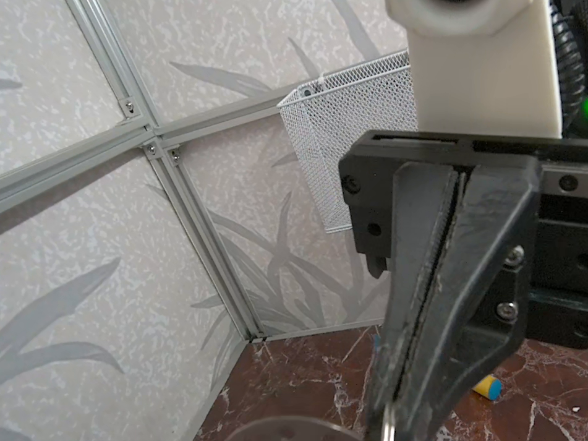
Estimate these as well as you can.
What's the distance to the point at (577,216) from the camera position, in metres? 0.127
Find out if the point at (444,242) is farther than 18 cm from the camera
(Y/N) N
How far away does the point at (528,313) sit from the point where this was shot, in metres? 0.139
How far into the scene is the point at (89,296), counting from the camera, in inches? 24.1
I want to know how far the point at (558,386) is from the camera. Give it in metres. 0.440
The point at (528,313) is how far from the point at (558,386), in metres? 0.413
